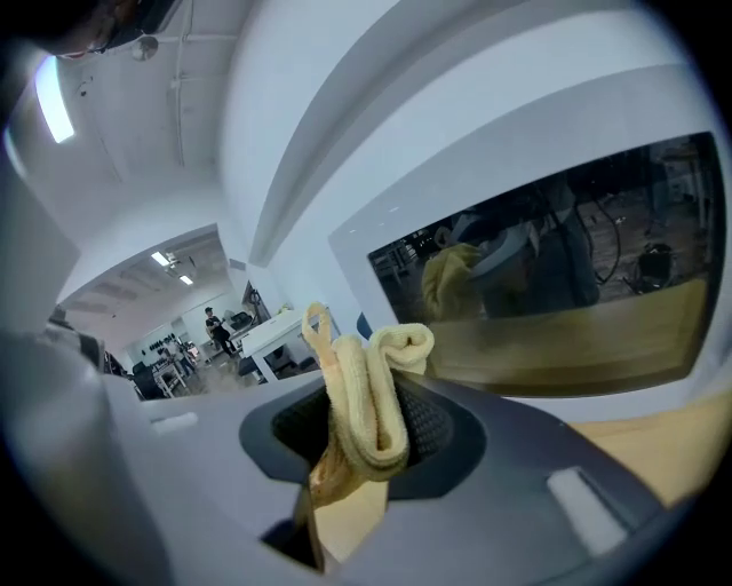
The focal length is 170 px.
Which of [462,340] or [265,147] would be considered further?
[265,147]

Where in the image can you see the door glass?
[572, 264]

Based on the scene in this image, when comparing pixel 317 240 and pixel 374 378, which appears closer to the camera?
pixel 374 378

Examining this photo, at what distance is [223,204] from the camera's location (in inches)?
66.50

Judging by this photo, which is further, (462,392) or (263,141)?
(263,141)

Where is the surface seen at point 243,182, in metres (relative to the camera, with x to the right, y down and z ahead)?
(-0.920, -0.782, 1.011)

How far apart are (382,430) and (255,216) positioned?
1.392 meters

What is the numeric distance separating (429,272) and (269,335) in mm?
1094

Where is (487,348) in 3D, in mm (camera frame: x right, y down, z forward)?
(97, 49, 118)

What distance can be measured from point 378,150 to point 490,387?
2.251 feet

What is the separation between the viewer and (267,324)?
1.189 metres

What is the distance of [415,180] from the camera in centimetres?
9.6

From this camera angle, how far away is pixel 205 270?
156.46 inches

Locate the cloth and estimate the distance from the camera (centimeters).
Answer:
(367, 401), 7.0 centimeters

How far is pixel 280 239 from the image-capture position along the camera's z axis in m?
1.317

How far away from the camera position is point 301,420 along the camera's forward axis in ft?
0.199

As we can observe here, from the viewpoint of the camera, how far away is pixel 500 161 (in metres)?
0.063

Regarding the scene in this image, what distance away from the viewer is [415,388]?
0.069 m

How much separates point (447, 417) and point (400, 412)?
0.030m
